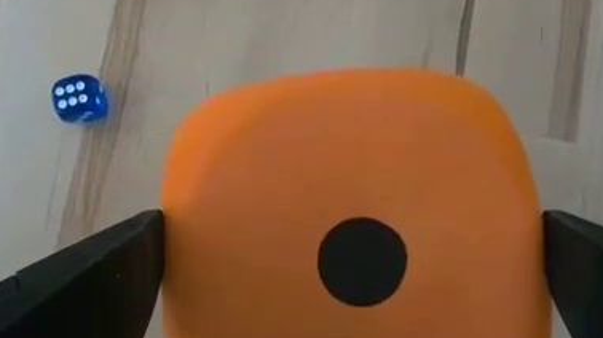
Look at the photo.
Question: What distance separates the orange die at x=184, y=246 from pixel x=490, y=23?
(A) 255 millimetres (B) 458 millimetres (C) 143 millimetres
Answer: (C)

Question: Is pixel x=578, y=18 in front of pixel x=356, y=212, as seen from the camera?
(A) Yes (B) No
Answer: (B)

Question: Is the separation between pixel x=96, y=141 and the camera under 400 millimetres?
(A) Yes (B) No
Answer: (A)

Question: How far back from the lens is the orange die at x=184, y=246?
(A) 105 millimetres (B) 64 millimetres
Answer: (A)

Question: distance camera pixel x=64, y=220
(A) 22 millimetres (B) 90 millimetres (C) 44 millimetres (D) 184 millimetres
Answer: (D)

Question: Judge whether pixel x=112, y=150 lies more than 80 millimetres away from the camera.
(A) No (B) Yes
Answer: (B)

Question: How far off is pixel x=444, y=56 from whoever took this picture?
(A) 267 millimetres (B) 186 millimetres (C) 545 millimetres (D) 381 millimetres
Answer: (B)

